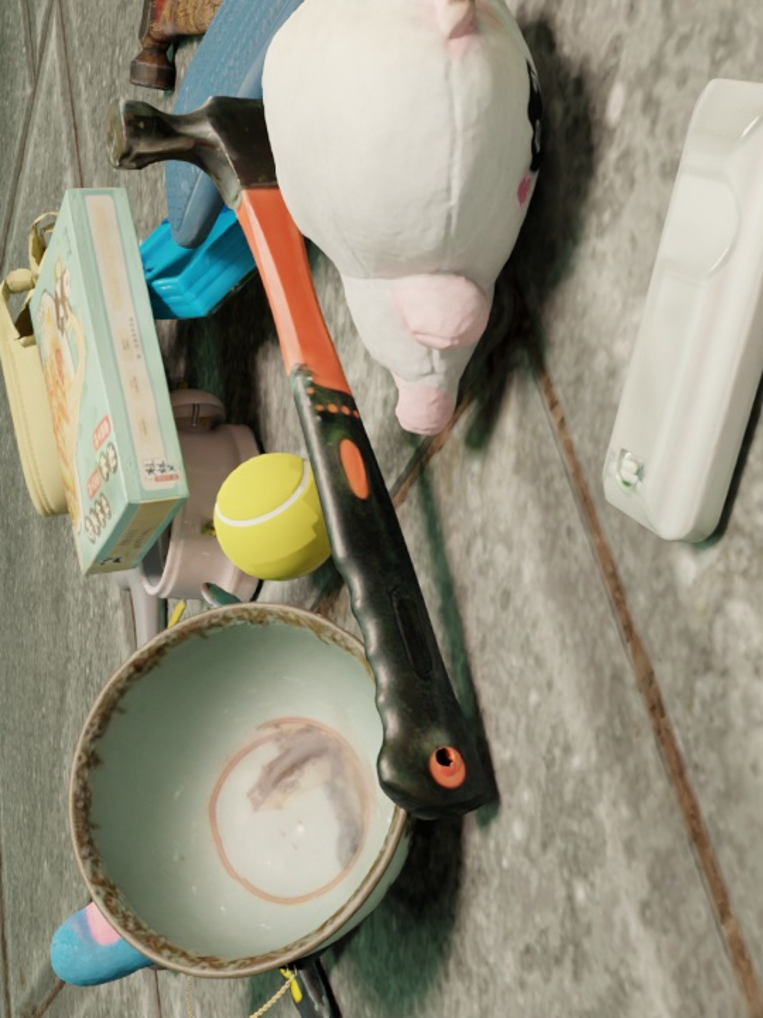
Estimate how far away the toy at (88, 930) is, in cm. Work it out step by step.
Edges: (204, 583), (107, 982)
Actual size ≈ 22.5 cm
Size in pixels = sqrt((204 - 107)^2 + (982 - 583)^2) = 411 px
Focal length ≈ 1300 px
Distance = focal length * actual size / size in pixels = 1300 * 22.5 / 411 = 71.2 cm
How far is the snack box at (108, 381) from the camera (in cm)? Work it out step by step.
Edges: (67, 191), (140, 561)
Actual size ≈ 22.7 cm
Size in pixels = sqrt((140 - 67)^2 + (561 - 191)^2) = 377 px
Distance = focal length * actual size / size in pixels = 1300 * 22.7 / 377 = 78.3 cm
